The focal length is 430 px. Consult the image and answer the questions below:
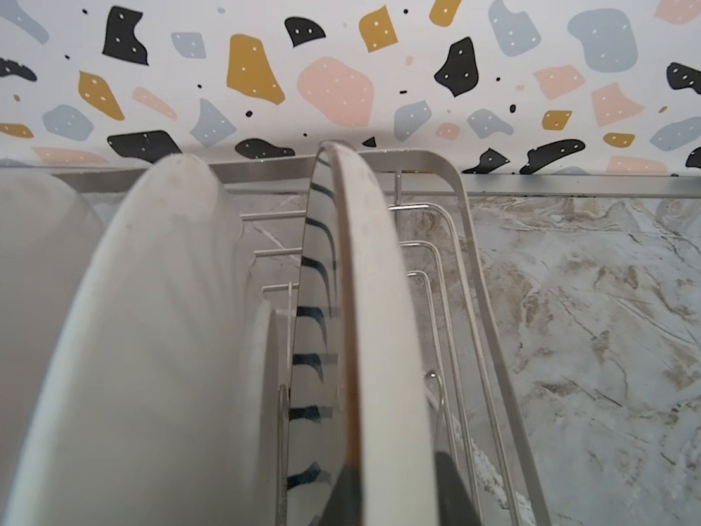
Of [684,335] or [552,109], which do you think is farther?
[552,109]

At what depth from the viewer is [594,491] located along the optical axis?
0.232 metres

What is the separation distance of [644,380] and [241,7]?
13.52 inches

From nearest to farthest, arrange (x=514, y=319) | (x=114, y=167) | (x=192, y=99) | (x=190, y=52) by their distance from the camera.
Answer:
1. (x=514, y=319)
2. (x=190, y=52)
3. (x=192, y=99)
4. (x=114, y=167)

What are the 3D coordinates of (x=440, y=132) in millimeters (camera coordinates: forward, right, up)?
(344, 77, 103)

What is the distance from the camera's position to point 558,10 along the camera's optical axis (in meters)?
0.253

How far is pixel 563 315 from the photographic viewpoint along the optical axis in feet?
0.925

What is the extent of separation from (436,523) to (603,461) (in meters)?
0.231

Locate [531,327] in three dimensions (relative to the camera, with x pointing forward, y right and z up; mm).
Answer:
(280, 124, -41)

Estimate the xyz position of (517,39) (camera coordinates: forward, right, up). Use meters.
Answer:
(0.272, 0.115, 0.144)

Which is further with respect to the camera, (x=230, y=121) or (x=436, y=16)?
(x=230, y=121)

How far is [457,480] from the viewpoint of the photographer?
8.0cm

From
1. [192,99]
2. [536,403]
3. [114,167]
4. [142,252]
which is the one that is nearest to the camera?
[142,252]

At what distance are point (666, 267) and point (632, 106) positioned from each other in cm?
12.0

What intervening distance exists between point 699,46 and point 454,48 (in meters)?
0.171

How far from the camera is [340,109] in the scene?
0.334 meters

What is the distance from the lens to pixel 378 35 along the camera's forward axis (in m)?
0.281

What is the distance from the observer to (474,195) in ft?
1.127

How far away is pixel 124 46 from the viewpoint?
30.8 cm

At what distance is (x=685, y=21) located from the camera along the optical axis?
0.817 feet

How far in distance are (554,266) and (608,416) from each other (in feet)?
0.327

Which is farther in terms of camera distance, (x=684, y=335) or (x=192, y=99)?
(x=192, y=99)

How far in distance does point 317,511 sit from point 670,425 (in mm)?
220
